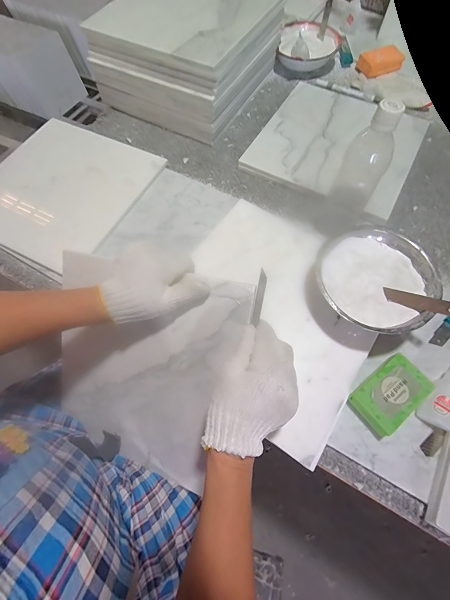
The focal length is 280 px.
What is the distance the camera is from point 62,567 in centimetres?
17.4

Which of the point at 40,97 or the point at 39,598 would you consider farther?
the point at 40,97

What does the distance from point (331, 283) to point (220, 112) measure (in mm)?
428

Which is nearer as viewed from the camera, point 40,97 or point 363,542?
point 363,542

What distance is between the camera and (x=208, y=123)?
0.570 m

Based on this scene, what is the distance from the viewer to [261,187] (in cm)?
55.9

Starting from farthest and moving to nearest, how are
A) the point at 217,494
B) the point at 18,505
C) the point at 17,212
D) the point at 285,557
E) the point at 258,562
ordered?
the point at 285,557
the point at 17,212
the point at 258,562
the point at 217,494
the point at 18,505

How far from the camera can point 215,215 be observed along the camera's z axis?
1.711 ft

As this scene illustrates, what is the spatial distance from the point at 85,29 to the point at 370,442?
33.78 inches

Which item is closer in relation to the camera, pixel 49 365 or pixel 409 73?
pixel 49 365

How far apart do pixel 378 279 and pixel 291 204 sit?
22.4cm

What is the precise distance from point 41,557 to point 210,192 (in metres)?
0.529

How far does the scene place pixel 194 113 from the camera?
0.570 metres

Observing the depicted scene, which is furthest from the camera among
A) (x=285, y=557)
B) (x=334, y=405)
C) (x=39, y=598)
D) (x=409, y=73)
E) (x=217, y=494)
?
(x=285, y=557)

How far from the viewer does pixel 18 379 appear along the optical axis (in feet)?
1.664

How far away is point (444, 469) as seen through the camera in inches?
13.25

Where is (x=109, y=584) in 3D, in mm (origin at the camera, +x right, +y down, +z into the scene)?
(-78, 191, 188)

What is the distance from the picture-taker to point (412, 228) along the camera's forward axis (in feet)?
1.677

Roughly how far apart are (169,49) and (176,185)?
22.5 centimetres

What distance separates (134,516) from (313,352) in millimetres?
321

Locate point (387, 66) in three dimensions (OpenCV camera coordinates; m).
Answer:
(0.389, -0.560, 0.672)

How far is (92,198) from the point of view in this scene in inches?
21.36

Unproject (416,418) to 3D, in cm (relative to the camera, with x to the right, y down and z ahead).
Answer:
(25.7, 15.8, 37.5)
